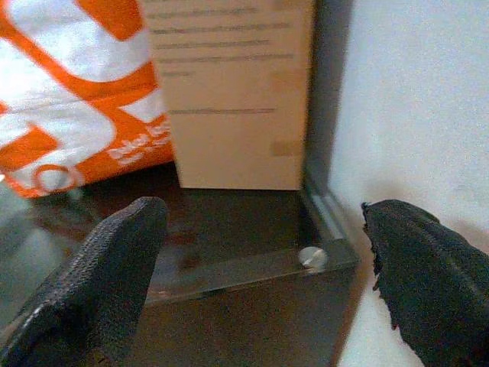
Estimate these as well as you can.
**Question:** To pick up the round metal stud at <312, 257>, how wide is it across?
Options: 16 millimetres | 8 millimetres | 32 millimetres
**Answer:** 32 millimetres

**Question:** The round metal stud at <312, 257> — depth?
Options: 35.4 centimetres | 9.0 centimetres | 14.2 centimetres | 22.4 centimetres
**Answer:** 35.4 centimetres

